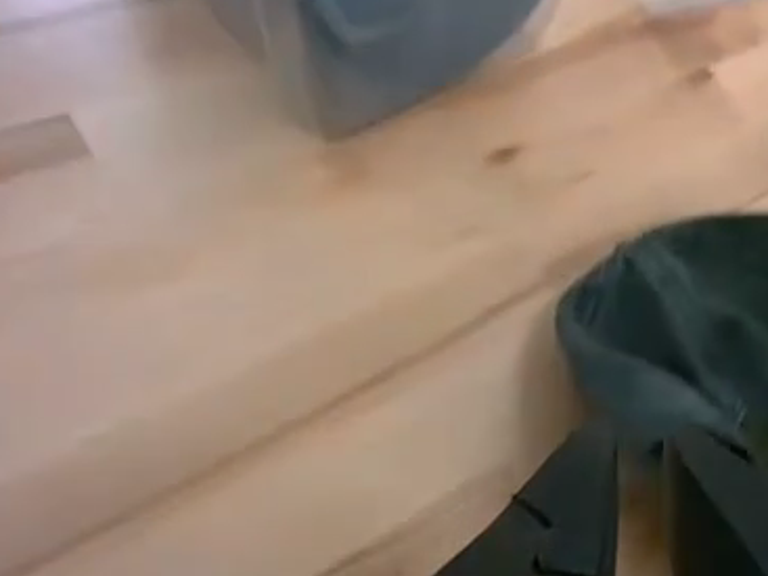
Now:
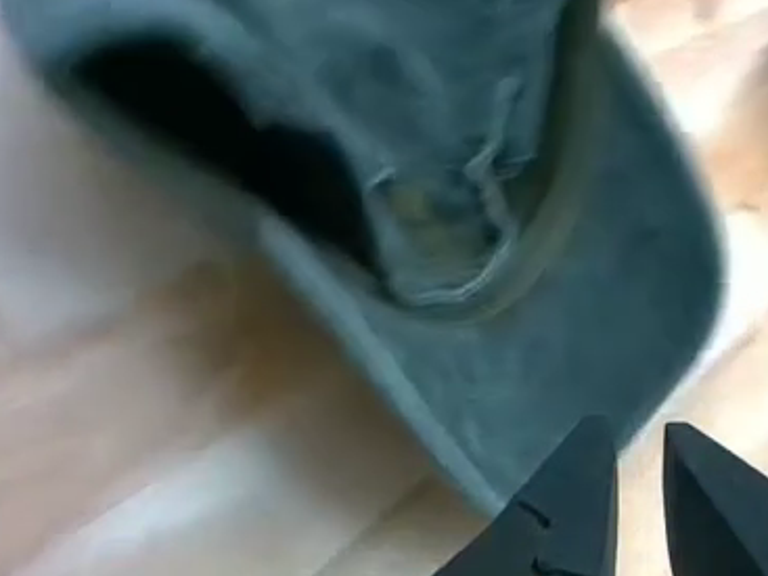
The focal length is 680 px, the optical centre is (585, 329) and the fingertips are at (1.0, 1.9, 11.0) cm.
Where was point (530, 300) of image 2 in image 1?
out of view
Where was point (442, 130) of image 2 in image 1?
out of view
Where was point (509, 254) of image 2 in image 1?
out of view
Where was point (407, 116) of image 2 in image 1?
[751, 365]
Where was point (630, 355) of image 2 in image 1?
out of view
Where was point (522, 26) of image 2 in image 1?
out of view
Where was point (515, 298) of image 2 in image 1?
out of view
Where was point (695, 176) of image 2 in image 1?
out of view
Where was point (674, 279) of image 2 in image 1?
out of view
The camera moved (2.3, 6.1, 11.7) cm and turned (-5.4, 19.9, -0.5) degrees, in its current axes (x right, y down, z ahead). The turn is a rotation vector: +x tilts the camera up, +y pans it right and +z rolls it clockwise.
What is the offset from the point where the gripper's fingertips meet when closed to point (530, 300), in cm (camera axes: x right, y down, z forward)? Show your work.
Same point in image 1: out of view, so can't triangulate
Estimated depth: about 25.5 cm
Right of the camera = (x - centre x) * depth / focal length = (530 - 585) * 25.5 / 680 = -2.1 cm
Down from the camera = (y - centre y) * depth / focal length = (300 - 329) * 25.5 / 680 = -1.1 cm
From the fingertips = (right, down, depth) - fingertips = (-2.1, -1.1, 25.5) - (1.0, 1.9, 11.0) = (-3.1, -3.0, 14.5) cm
Between the fingers? no
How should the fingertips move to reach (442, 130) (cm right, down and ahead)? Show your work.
Same point in image 1: out of view, so can't triangulate
Estimated depth: about 23.9 cm
Right of the camera = (x - centre x) * depth / focal length = (442 - 585) * 23.9 / 680 = -5.0 cm
Down from the camera = (y - centre y) * depth / focal length = (130 - 329) * 23.9 / 680 = -7.0 cm
From the fingertips = (right, down, depth) - fingertips = (-5.0, -7.0, 23.9) - (1.0, 1.9, 11.0) = (-6.0, -8.9, 12.9) cm
Between the fingers? no
